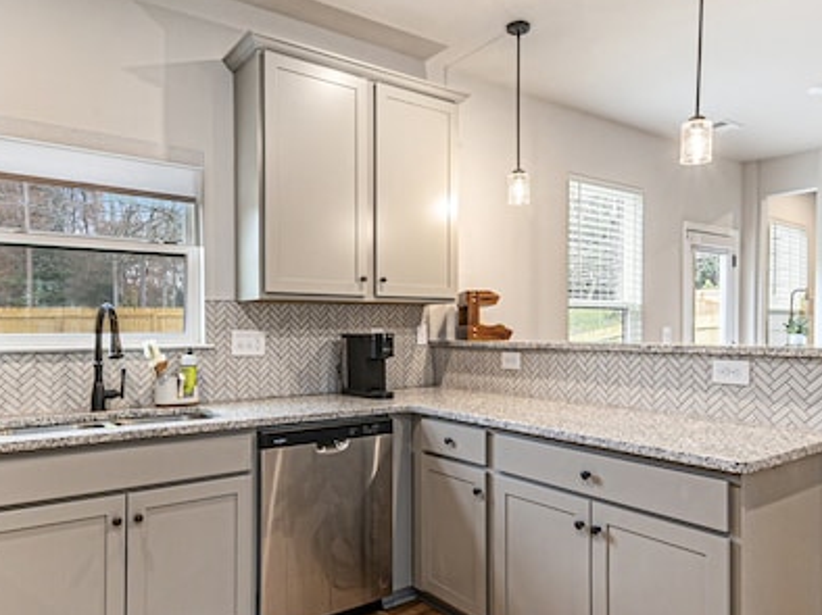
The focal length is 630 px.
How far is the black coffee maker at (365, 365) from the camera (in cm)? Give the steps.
Edge pixels: (368, 331), (368, 398)
True span ≈ 33.7 cm
Span in pixels = 398 - 331 = 67 px
Distance from the camera = focal length × true span / span in pixels = 630 × 33.7 / 67 = 316.9 cm
